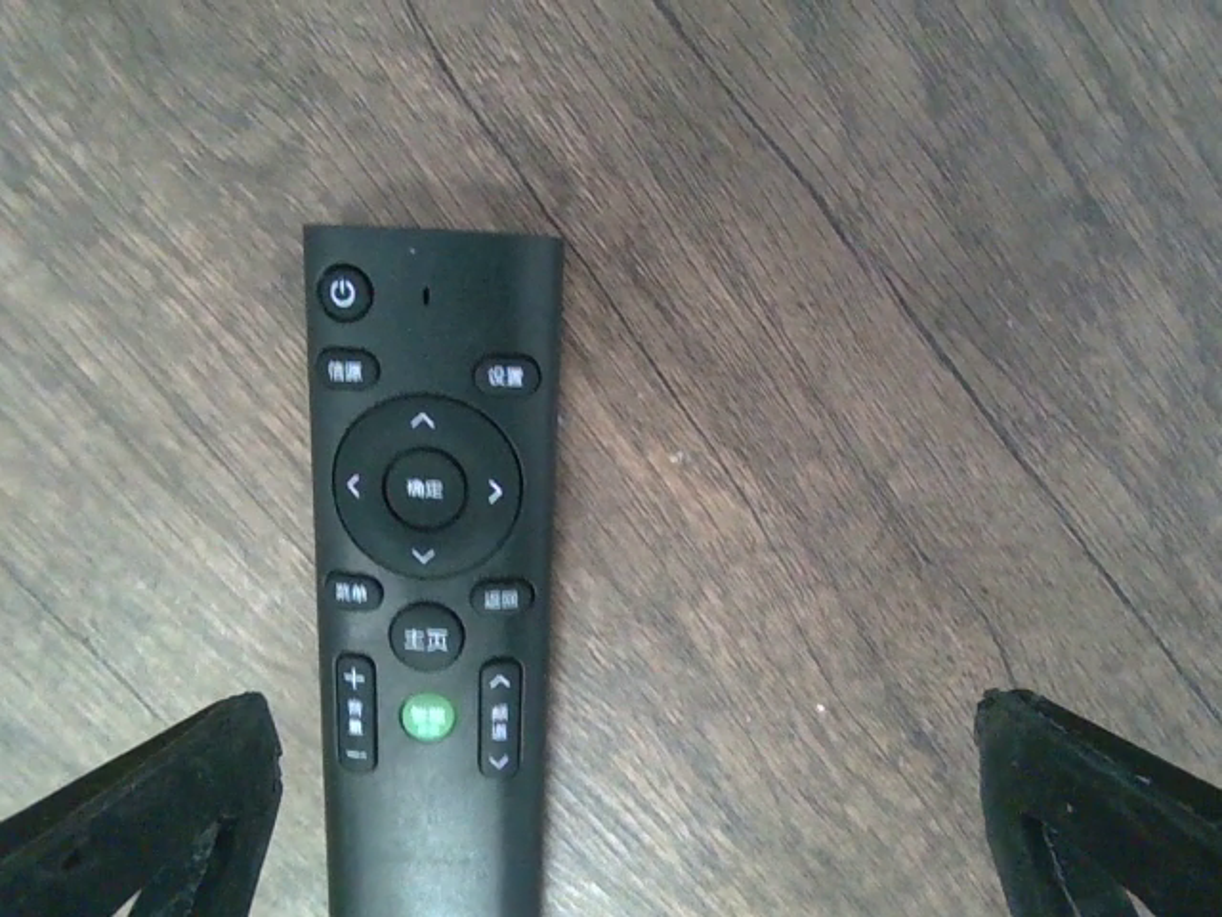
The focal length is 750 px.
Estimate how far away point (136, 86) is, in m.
0.119
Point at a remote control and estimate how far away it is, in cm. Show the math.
Pixel: (434, 323)
Edges: (317, 571), (548, 571)
Span in pixels = 548 - 317 = 231 px
True span ≈ 3.8 cm
Distance = focal length * true span / span in pixels = 750 * 3.8 / 231 = 12.3 cm
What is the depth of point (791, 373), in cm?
13.1
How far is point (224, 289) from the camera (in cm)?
12.6
